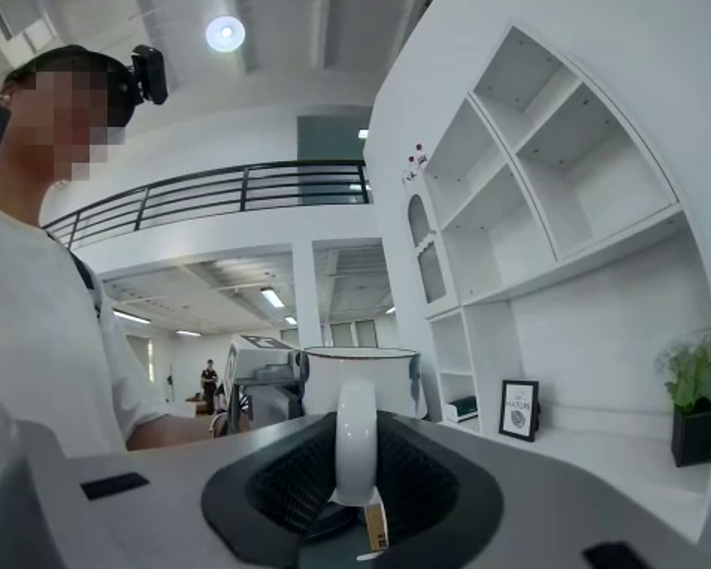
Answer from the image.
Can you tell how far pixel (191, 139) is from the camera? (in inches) 113.9
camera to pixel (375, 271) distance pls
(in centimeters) 374.9
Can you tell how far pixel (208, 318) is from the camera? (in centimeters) 519.8
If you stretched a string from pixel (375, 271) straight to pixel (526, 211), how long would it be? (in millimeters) 3062
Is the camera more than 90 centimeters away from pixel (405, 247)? Yes.
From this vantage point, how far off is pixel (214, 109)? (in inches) 113.1
